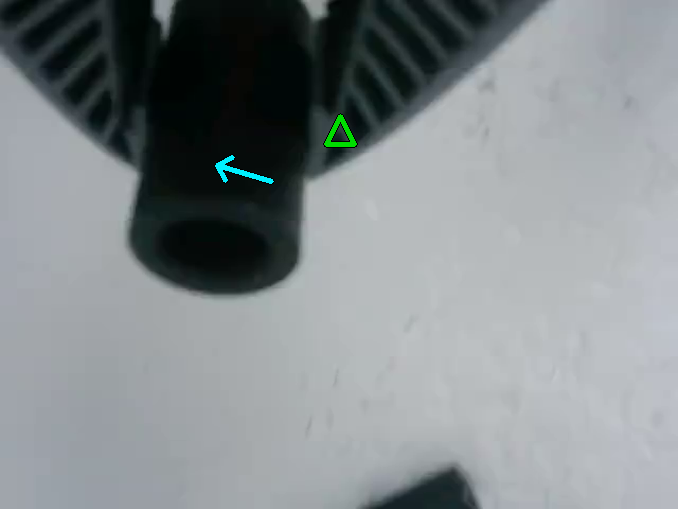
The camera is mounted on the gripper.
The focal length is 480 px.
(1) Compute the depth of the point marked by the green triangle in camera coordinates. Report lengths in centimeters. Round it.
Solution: 7 centimeters
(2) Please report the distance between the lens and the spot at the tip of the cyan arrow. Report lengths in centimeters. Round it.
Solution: 6 centimeters
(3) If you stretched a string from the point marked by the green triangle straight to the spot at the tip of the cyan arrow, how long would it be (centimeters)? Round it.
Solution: 2 centimeters
